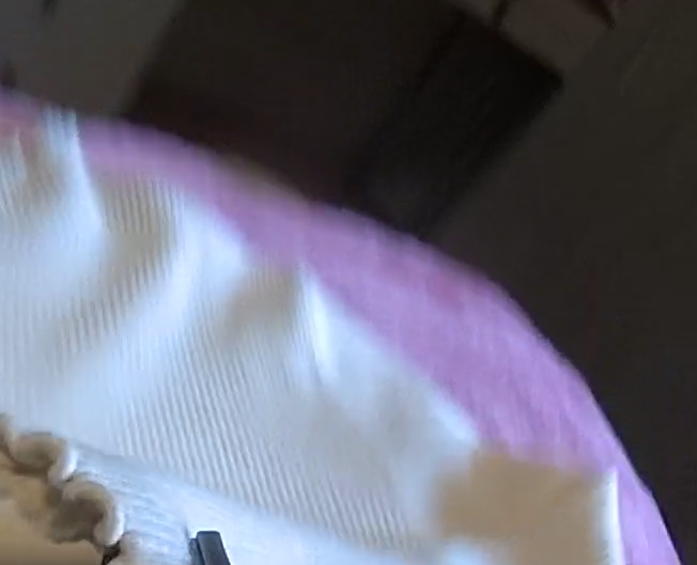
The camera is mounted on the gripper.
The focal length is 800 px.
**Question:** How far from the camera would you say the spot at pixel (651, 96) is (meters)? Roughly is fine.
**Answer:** Somewhere near 1.38 m.

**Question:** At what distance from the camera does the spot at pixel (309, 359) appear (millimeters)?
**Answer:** Maybe 360 mm.

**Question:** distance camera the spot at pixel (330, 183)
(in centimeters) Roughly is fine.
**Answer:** About 196 cm.

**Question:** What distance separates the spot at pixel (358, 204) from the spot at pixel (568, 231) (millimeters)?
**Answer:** Best guess: 669 mm.

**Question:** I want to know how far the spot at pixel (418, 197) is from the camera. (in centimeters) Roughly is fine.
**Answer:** Approximately 182 cm.

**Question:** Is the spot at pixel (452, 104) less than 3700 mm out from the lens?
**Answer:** Yep

